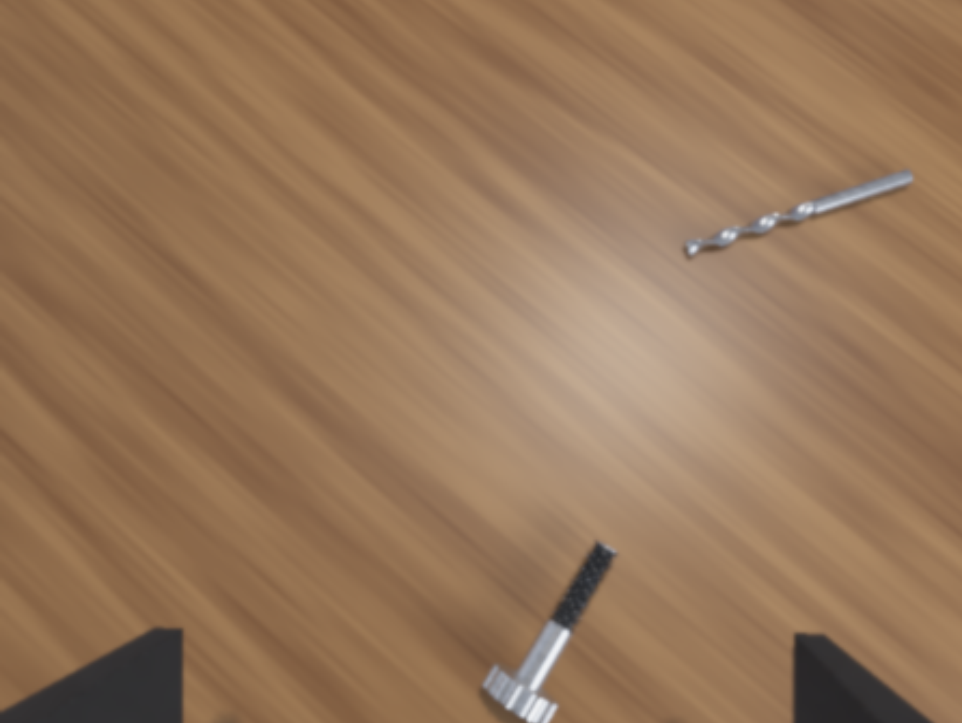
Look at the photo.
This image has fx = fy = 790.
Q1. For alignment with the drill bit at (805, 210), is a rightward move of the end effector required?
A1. Yes.

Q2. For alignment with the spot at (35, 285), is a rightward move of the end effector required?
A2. No.

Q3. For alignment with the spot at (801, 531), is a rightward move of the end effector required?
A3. Yes.

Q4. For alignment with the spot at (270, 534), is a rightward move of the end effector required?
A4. No.

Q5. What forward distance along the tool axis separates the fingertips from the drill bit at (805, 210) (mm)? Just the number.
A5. 104

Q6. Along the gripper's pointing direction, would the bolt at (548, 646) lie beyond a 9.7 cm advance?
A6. No.

